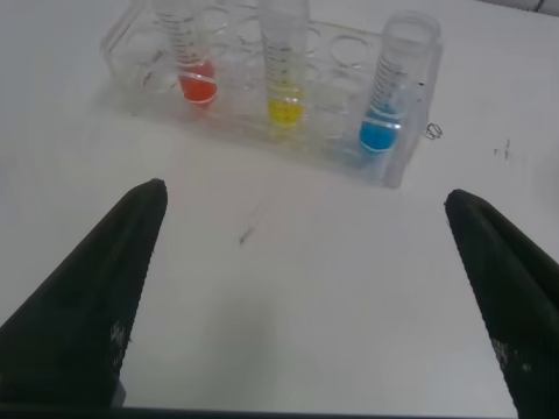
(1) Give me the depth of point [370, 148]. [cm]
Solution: Looks like 28.6 cm.
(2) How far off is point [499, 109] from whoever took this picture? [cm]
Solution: The depth is 34.3 cm.
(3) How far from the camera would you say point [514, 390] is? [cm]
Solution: Estimated at 8.5 cm.
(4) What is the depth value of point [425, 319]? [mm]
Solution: The depth is 259 mm.
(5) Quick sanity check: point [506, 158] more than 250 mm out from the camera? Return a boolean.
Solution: True
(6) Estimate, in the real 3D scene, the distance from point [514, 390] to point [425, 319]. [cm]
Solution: They're about 18.4 cm apart.
